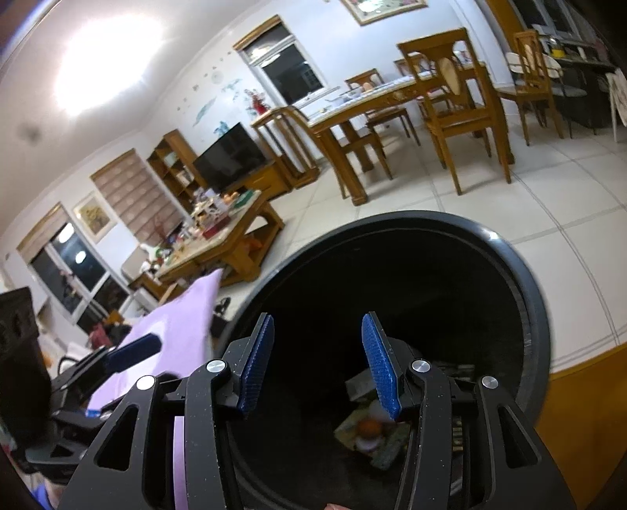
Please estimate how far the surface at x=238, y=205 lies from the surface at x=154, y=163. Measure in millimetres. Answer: About 3138 mm
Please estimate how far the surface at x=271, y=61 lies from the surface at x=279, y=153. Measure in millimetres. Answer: About 1515 mm
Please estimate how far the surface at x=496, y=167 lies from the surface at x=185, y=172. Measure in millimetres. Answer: About 4583 mm
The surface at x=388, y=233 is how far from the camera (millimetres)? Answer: About 243 mm
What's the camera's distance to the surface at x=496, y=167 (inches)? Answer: About 53.9 in
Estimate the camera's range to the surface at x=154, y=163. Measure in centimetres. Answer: About 367.8 cm
